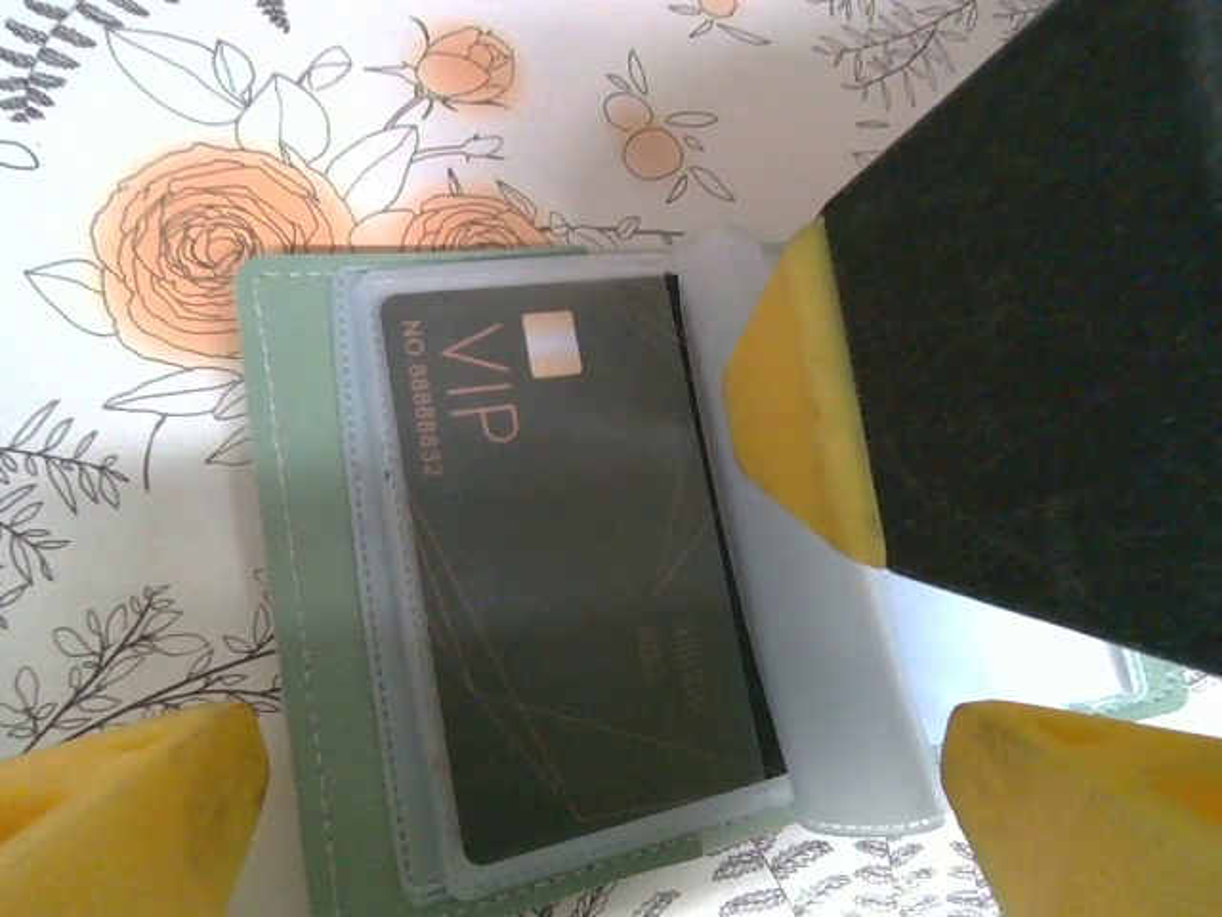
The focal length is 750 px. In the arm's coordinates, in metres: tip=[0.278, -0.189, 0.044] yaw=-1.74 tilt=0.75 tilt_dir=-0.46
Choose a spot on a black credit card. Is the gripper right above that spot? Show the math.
Black credit card: pixel (573, 574)
Spot straight below the gripper: (597, 719)
Gap right in the picture ≈ -0.004 m
Gap up in the picture ≈ 0.022 m
Picture right, in the arm's axes = (cos(yaw), sin(yaw)) = (cos(-1.74), sin(-1.74)) = (-0.168, -0.986)
Picture up, in the arm's axes = (-sin(yaw), cos(yaw)) = (0.986, -0.168)
Move = gap right × picture right + gap up × picture up = -0.004 × (-0.168, -0.986) + 0.022 × (0.986, -0.168) = (0.022, 0.000) m
Target = tip + move = (0.278, -0.189) + (0.022, 0.000) = (0.300, -0.189) m
Distance to move = √(0.022² + 0.000²) = 0.022 m
Lined up (within 0.02 m)? 0.022 ≥ 0.02, so no
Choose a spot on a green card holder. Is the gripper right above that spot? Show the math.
Green card holder: pixel (287, 574)
Spot straight below the gripper: (597, 719)
Gap right in the picture ≈ -0.045 m
Gap up in the picture ≈ 0.021 m
Picture right, in the arm's axes = (cos(yaw), sin(yaw)) = (cos(-1.74), sin(-1.74)) = (-0.168, -0.986)
Picture up, in the arm's axes = (-sin(yaw), cos(yaw)) = (0.986, -0.168)
Move = gap right × picture right + gap up × picture up = -0.045 × (-0.168, -0.986) + 0.021 × (0.986, -0.168) = (0.028, 0.041) m
Target = tip + move = (0.278, -0.189) + (0.028, 0.041) = (0.306, -0.148) m
Distance to move = √(0.028² + 0.041²) = 0.050 m
Lined up (within 0.02 m)? 0.050 ≥ 0.02, so no
